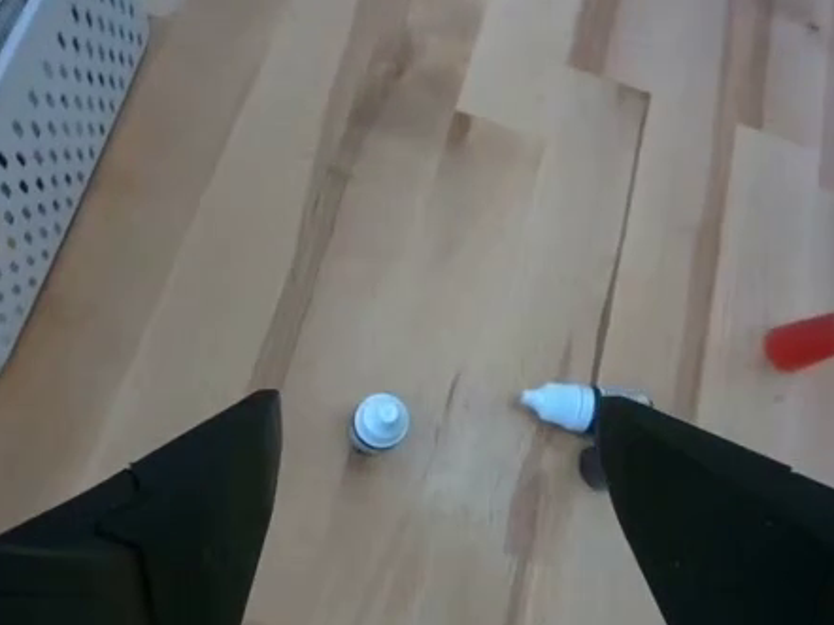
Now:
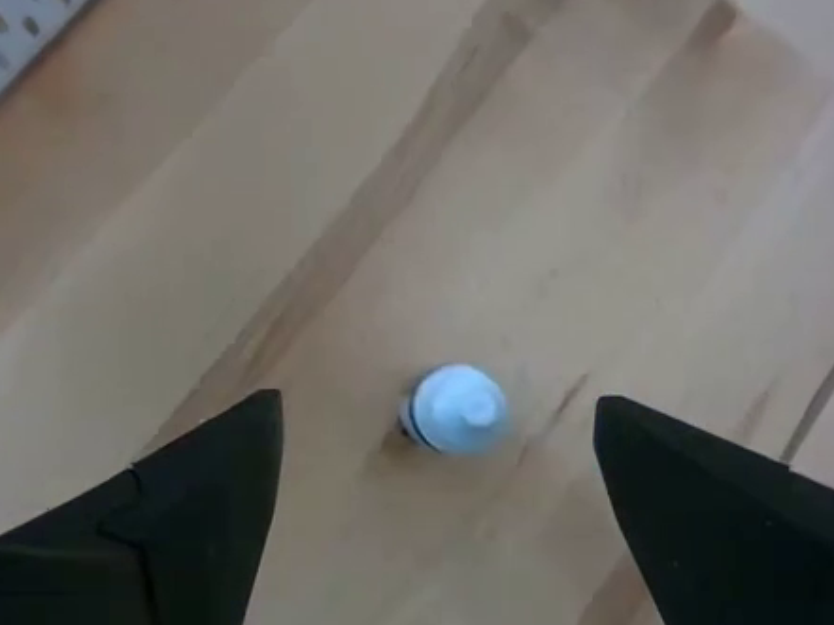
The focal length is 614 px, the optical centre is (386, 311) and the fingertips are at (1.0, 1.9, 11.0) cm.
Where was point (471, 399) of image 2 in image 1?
[384, 410]
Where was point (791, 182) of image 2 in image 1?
[537, 212]
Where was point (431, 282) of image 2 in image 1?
[342, 347]
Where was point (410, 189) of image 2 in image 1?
[309, 296]
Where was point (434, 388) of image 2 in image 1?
[363, 413]
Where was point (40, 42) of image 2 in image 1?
[37, 289]
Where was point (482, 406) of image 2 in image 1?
[390, 411]
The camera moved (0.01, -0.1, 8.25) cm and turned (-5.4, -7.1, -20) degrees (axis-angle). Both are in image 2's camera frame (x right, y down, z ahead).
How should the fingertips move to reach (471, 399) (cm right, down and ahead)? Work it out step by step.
In image 1: (384, 410)
Lens distortion: small
Corrected for the turn = (384, 410) rotated by (5.4, 7.1, 20) degrees = (435, 359)
Parallax in y = 359 - 399 = -40 px
Pixels from centre = 359 - 311 = 48 px
Depth = (focal length × move down - pixels from centre × move ahead) / parallax = (614 × (-0.1) - 48 × 8.25) / (-40) = (-61.4 - 396) / (-40) = -457.4 / (-40) = 11.4 cm
Right of the camera = (x - centre x) × depth / focal length = (471 - 386) × 11.4 / 614 = 1.6 cm
Down from the camera = (y - centre y) × depth / focal length = (399 - 311) × 11.4 / 614 = 1.6 cm
Offset = (right, down, depth) - fingertips = (1.6, 1.6, 11.4) - (1.0, 1.9, 11.0) = (0.6, -0.3, 0.4) cm
Between the fingers? maybe
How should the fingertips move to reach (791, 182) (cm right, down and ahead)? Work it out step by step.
In image 1: (537, 212)
Lens distortion: small
Corrected for the turn = (537, 212) rotated by (5.4, 7.1, 20) degrees = (659, 222)
Parallax in x = 659 - 791 = -132 px
Pixels from centre = 659 - 386 = 273 px
Depth = (focal length × move right - pixels from centre × move ahead) / parallax = (614 × 0.01 - 273 × 8.25) / (-132) = (6.14 - 2252.25) / (-132) = -2246.11 / (-132) = 17.0 cm
Right of the camera ≈ 11.4 cm
Down from the camera ≈ -3.6 cm
Offset = (right, down, depth) - fingertips = (11.4, -3.6, 17.0) - (1.0, 1.9, 11.0) = (10.4, -5.5, 6.0) cm
Between the fingers? no
